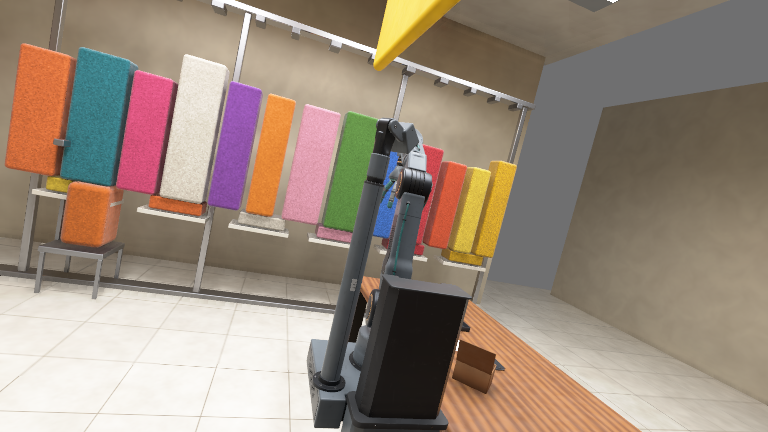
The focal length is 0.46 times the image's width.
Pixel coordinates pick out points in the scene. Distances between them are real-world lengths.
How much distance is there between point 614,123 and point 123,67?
7773 millimetres

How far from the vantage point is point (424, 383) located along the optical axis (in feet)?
2.86

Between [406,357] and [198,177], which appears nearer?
[406,357]

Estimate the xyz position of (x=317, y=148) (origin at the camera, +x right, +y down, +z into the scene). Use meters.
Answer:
(-0.635, -0.644, 3.451)

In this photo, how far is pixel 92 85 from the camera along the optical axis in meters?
2.91

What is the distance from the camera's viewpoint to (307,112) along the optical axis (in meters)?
3.38

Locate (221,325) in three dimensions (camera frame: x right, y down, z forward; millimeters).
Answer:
(-1406, 948, 3129)

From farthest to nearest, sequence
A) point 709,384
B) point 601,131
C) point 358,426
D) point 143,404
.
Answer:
point 601,131 → point 709,384 → point 143,404 → point 358,426

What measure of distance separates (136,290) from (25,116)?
5.419ft

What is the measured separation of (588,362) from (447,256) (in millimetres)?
2136

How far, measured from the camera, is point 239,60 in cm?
335.8

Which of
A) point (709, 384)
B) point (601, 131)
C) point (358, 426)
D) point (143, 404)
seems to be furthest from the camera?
point (601, 131)

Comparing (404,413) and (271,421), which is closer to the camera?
(404,413)

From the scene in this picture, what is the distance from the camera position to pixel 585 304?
6.84 meters

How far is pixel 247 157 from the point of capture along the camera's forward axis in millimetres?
3304

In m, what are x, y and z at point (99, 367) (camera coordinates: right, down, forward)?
(-1.774, 0.945, 2.254)

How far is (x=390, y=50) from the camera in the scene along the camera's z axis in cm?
187.6

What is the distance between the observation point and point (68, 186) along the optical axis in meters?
2.95

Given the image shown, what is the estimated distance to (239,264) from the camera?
182.23 inches

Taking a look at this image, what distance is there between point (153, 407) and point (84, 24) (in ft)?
13.31

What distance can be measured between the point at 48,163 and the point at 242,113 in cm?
155.3

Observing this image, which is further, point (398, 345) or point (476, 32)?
point (476, 32)

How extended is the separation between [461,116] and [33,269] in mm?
5009
